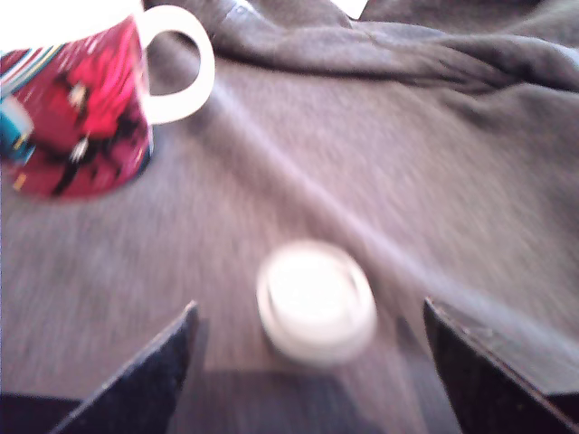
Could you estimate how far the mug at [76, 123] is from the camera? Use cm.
14.6 cm
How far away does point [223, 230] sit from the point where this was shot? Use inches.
7.1 in
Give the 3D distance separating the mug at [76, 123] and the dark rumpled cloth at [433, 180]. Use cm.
17.2 cm
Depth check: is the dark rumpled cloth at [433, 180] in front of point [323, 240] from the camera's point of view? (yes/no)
No
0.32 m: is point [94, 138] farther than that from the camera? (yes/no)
No
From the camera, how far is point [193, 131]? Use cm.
22.7 cm
